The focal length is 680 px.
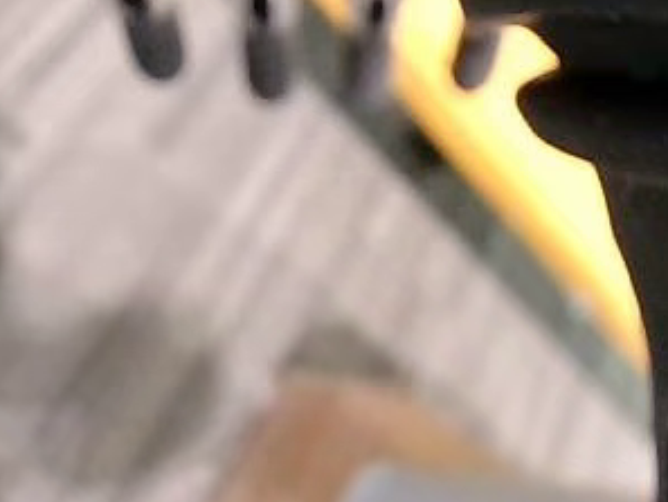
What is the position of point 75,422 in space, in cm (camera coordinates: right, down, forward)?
(-22.2, 14.6, 57.5)

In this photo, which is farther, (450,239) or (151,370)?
(450,239)

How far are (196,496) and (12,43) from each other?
1.449 feet

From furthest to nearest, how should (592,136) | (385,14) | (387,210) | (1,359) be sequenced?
1. (387,210)
2. (1,359)
3. (385,14)
4. (592,136)

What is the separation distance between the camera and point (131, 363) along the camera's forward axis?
0.609 m

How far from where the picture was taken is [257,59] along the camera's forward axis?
140mm

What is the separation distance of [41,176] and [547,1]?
1.859 feet

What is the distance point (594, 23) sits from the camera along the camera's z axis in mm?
66

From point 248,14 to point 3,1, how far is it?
51.8 cm

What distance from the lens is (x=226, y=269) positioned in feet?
2.217

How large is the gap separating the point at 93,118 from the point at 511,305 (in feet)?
2.045

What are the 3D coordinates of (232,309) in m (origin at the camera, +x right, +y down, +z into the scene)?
(-0.102, 0.058, 0.681)

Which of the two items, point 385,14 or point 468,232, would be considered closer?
point 385,14

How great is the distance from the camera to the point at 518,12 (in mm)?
68

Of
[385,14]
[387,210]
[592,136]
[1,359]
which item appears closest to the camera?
[592,136]

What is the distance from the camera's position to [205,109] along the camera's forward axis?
664mm

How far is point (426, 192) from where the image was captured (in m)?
0.862

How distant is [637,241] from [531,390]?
964mm

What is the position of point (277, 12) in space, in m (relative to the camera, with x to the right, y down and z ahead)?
(-0.011, -0.046, 0.128)

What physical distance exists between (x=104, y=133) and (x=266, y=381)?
0.296m

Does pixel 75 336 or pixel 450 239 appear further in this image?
pixel 450 239

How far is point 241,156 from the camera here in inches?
27.19

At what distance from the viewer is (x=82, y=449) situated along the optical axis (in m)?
0.579
